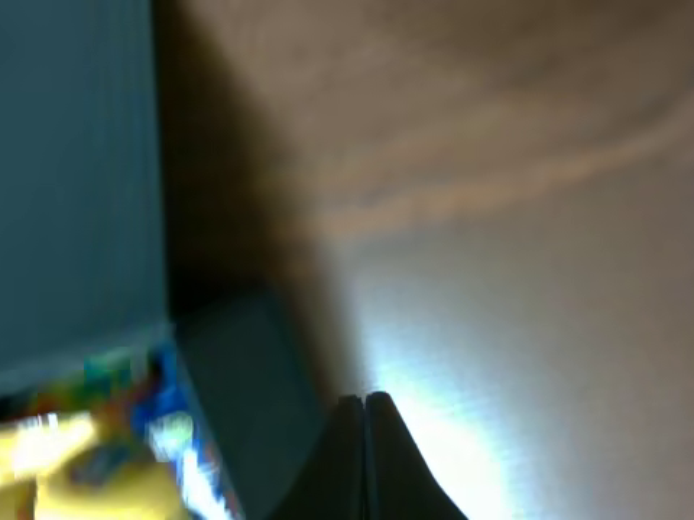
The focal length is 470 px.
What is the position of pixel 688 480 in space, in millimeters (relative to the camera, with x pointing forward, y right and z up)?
(197, 147, -95)

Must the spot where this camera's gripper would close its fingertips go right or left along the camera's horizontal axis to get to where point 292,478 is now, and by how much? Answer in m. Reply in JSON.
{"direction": "left", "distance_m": 0.025}

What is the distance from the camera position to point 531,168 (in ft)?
0.622

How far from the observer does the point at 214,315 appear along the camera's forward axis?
181mm

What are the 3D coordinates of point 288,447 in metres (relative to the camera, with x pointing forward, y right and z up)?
(0.202, -0.025, -0.080)

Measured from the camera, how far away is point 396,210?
8.14 inches

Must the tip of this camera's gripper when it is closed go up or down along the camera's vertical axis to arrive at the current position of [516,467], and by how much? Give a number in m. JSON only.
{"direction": "down", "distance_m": 0.062}

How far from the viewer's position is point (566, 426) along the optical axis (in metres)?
0.206

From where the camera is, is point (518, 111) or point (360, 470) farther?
point (518, 111)

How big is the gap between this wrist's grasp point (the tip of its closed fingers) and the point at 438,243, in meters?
0.124

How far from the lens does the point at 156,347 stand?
15.4cm

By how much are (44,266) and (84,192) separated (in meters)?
0.032

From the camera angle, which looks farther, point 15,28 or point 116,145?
point 15,28

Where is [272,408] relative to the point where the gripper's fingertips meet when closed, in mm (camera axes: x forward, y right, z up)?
(105, -33, -28)

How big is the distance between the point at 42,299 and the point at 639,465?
25.3 cm

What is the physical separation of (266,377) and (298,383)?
0.028 meters

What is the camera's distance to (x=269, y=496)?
181mm

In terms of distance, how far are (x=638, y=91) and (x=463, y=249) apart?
0.089 metres

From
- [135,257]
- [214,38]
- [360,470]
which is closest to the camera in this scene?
[360,470]

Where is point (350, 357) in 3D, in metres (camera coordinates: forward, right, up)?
(0.225, 0.002, -0.047)

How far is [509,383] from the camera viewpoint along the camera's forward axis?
0.684ft

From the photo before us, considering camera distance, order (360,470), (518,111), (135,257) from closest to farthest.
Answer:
(360,470) → (135,257) → (518,111)

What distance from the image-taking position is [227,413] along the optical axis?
0.172 meters

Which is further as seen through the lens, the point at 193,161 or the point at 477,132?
the point at 193,161

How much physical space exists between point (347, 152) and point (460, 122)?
50mm

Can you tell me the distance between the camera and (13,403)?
24.1 centimetres
